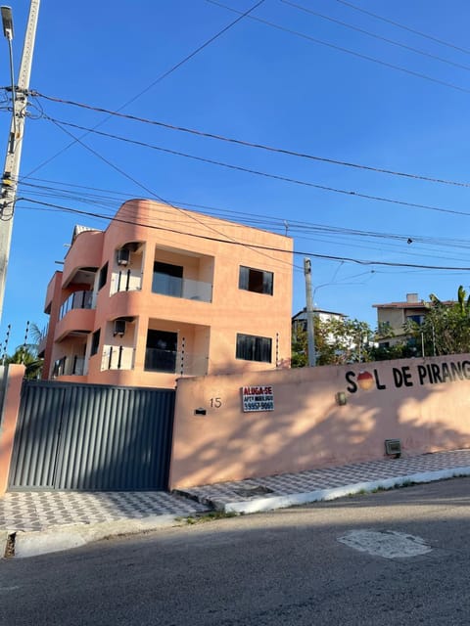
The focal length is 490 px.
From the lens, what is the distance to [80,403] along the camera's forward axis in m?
10.1

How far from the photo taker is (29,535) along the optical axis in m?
6.87

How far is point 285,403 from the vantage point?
450 inches

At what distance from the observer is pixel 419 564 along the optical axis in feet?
15.9

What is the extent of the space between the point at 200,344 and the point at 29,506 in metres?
14.2

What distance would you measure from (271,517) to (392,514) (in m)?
1.84

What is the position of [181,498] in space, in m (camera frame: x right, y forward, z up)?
(-1.04, 9.55, -3.60)

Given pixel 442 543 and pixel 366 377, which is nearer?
pixel 442 543

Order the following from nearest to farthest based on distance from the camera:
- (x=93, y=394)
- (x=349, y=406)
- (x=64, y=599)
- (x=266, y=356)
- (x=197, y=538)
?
(x=64, y=599)
(x=197, y=538)
(x=93, y=394)
(x=349, y=406)
(x=266, y=356)

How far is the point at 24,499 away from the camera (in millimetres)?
9008

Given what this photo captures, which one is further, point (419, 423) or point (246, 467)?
point (419, 423)

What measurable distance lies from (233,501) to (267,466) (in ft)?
7.72

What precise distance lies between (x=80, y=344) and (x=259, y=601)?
25.2 meters

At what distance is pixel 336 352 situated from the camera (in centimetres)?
3088

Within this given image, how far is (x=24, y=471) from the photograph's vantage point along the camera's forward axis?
960 cm

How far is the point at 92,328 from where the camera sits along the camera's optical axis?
23.8m

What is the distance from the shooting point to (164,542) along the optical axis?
6.56 metres

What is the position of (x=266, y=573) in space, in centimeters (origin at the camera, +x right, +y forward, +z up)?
(31, 484, -257)

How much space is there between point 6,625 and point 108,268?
1985 centimetres

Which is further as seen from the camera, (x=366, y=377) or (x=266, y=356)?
(x=266, y=356)

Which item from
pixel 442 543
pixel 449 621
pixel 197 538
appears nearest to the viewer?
pixel 449 621

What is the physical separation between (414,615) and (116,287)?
19375 millimetres

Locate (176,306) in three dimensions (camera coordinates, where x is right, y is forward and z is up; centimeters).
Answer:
(-253, 2139, 28)
